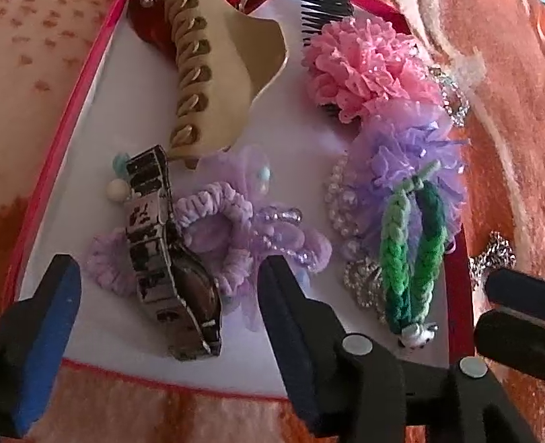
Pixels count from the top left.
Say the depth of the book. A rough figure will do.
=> I don't see a book.
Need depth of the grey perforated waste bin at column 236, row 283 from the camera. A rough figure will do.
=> There isn't a grey perforated waste bin in this view.
Who's farther from the camera here, the surface at column 391, row 94 or the surface at column 270, row 418?
=> the surface at column 391, row 94
the black comb or the surface at column 98, row 60 nearer to camera
=> the surface at column 98, row 60
